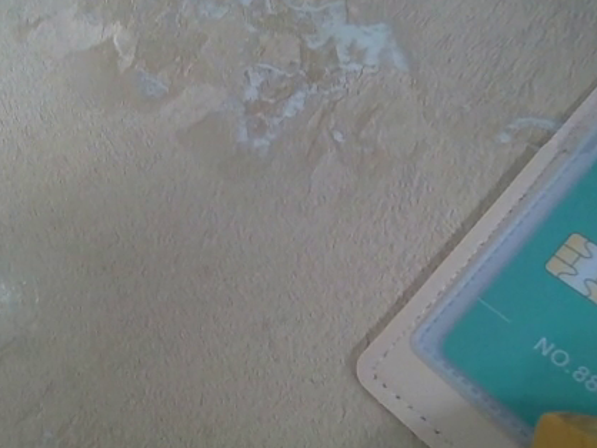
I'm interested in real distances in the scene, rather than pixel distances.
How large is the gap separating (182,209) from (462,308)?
0.212 feet

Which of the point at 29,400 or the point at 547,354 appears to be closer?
the point at 547,354

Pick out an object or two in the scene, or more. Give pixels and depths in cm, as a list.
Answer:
- counter [149,373]: 12.0 cm

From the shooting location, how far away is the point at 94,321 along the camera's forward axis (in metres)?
0.126

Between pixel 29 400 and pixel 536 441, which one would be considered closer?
pixel 536 441

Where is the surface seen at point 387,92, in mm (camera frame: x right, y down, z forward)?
(19, -29, 125)

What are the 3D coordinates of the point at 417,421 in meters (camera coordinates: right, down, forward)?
(0.022, 0.037, 0.106)

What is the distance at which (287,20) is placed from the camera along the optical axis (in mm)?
135

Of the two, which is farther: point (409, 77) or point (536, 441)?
point (409, 77)

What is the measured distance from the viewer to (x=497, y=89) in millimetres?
120

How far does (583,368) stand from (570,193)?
0.032 meters

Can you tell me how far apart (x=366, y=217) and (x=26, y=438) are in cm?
9.3

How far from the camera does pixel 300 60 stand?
132mm

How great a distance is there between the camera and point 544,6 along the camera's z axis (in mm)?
123

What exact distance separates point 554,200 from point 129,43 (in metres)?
0.108

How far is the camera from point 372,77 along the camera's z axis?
0.416ft

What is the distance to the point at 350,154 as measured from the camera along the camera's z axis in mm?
123

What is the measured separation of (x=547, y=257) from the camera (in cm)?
10.6
